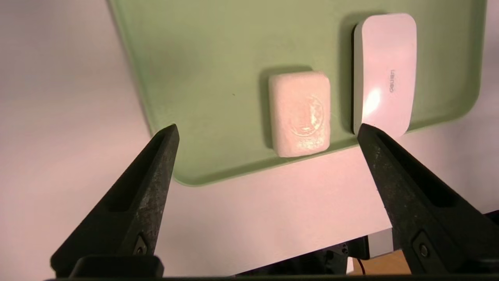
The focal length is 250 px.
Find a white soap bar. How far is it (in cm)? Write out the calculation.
Location: (300, 90)
Endpoints: (298, 72), (304, 155)
Apparent size = √((304 - 298)² + (155 - 72)²) = 83 px
True size ≈ 8.5 cm
Depth = focal length · true size / apparent size = 250 · 8.5 / 83 = 25.6 cm
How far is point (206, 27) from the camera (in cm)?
24.4
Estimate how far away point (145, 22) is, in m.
0.234
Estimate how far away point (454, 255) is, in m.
0.064
